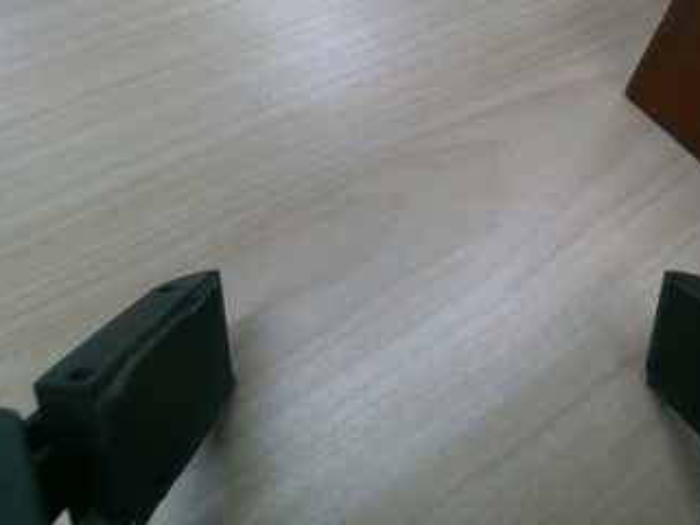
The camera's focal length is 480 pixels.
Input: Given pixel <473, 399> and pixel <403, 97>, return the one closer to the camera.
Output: Pixel <473, 399>
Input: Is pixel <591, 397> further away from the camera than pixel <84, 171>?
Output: Nope
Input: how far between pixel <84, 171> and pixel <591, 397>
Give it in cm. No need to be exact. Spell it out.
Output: Fourteen centimetres
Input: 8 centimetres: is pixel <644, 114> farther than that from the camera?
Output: Yep
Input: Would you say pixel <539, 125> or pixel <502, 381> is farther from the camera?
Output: Pixel <539, 125>
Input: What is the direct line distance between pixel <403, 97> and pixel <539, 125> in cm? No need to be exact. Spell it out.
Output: Four centimetres
